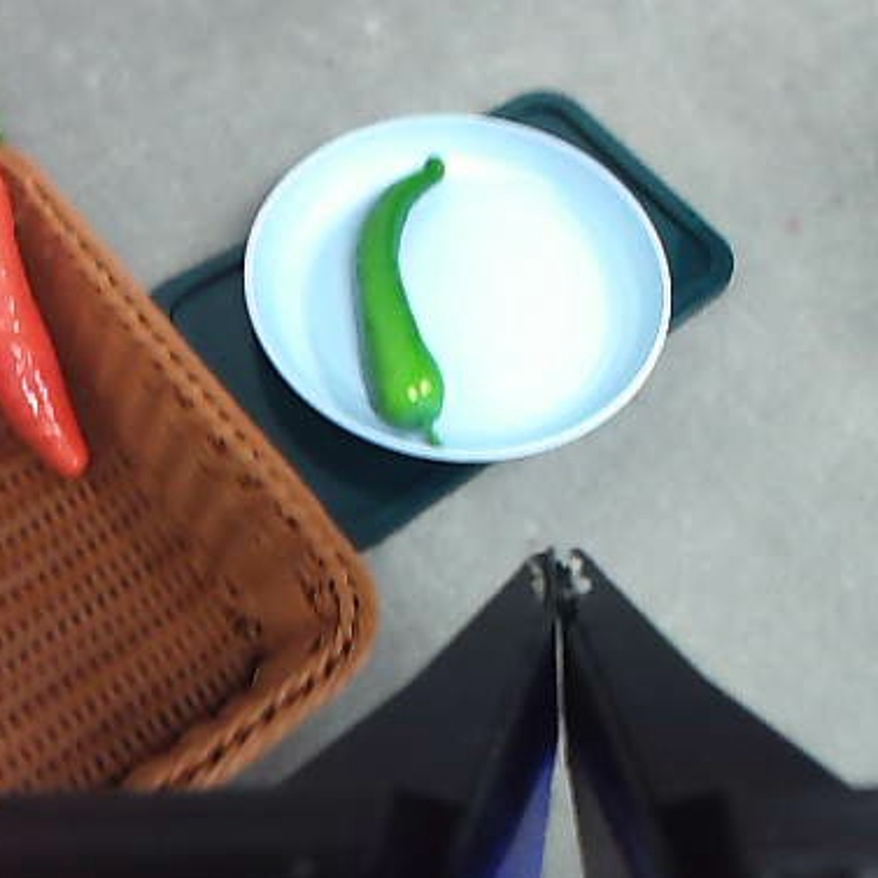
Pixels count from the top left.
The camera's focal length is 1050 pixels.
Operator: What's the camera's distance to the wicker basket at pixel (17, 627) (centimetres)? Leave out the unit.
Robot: 40.4
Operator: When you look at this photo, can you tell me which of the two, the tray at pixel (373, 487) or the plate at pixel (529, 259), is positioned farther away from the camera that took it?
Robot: plate
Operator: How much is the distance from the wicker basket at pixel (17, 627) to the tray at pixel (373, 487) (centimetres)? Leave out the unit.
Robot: 14.6
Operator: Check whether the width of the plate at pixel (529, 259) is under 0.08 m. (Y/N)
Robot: N
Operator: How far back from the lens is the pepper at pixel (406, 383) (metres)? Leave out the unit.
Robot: 0.471
